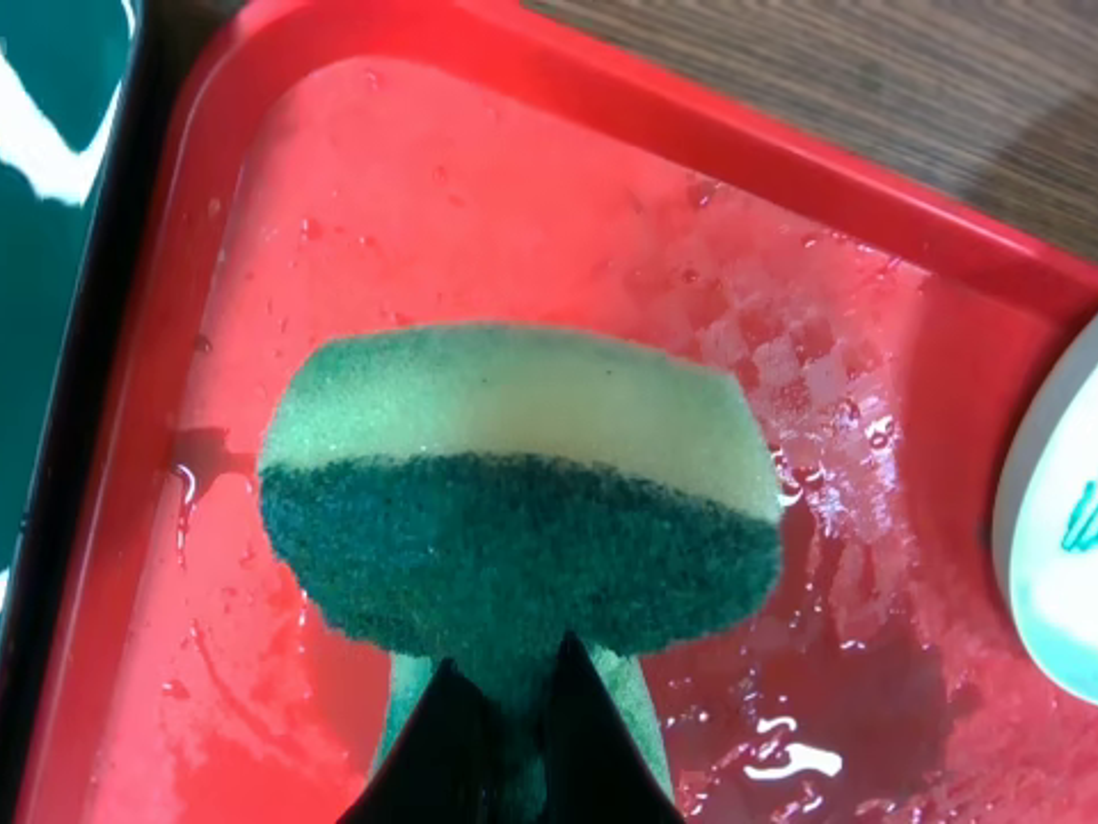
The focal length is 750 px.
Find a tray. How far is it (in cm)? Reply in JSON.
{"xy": [440, 163], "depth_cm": 17.5}
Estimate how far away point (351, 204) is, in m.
0.17
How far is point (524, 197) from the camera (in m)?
0.18
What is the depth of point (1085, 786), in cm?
28.6
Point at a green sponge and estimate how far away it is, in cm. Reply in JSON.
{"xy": [515, 470], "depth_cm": 7.5}
